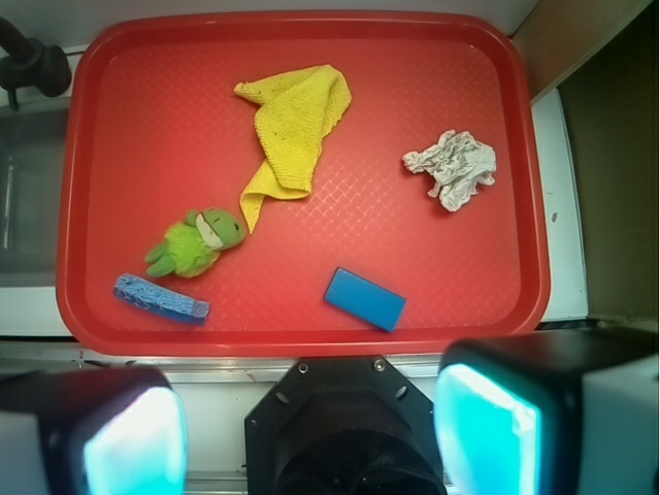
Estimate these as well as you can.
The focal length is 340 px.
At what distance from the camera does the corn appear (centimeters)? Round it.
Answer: Not in the image
Pixel [437, 179] is how far from the camera (centimeters)? Round it.
Answer: Approximately 27 cm
Based on this photo, what's the distance between the paper at [452, 167] and pixel [178, 91] (centimeters)? Round it.
Answer: Approximately 25 cm
How far off is pixel [164, 48] from pixel [434, 90] (centimeters)? Round it.
Answer: Approximately 25 cm
